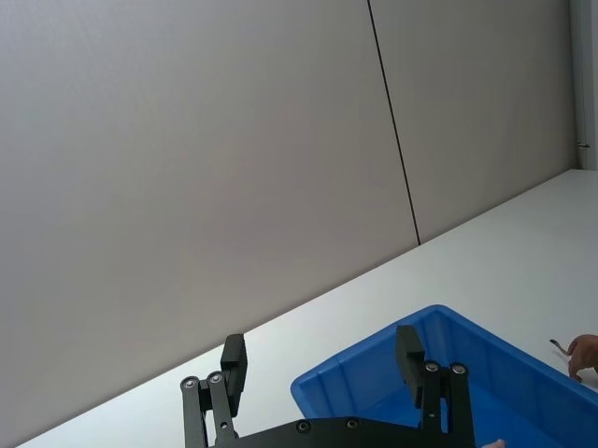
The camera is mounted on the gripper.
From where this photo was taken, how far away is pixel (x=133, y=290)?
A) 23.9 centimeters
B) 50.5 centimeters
B

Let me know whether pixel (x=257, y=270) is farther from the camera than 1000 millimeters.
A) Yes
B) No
B

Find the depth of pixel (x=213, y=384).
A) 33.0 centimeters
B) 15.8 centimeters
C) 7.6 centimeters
B

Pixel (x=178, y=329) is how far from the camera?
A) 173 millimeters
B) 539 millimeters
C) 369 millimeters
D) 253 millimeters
B

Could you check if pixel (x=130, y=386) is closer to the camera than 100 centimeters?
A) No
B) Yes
B

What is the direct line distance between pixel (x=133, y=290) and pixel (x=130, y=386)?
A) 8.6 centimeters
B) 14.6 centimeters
B

